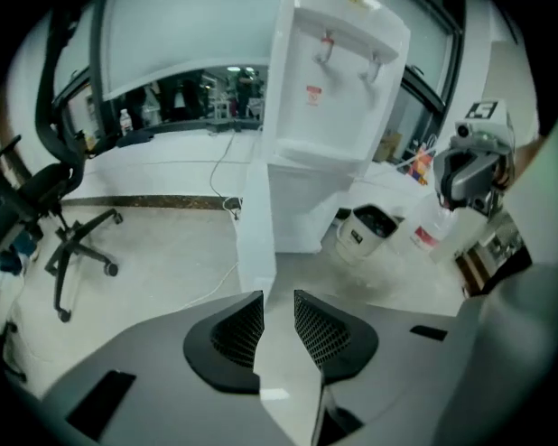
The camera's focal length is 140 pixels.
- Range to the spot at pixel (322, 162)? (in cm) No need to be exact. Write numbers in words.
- Thirty-one centimetres
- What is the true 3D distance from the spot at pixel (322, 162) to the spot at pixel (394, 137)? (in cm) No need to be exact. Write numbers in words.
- One hundred thirty centimetres
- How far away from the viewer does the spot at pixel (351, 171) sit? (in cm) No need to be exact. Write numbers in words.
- Thirty-four centimetres
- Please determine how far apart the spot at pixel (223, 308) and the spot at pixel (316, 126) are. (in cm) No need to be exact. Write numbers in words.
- Thirty-eight centimetres
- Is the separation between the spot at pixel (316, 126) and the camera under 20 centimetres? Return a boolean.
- False
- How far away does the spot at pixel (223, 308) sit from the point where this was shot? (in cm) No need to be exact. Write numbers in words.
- Eight centimetres
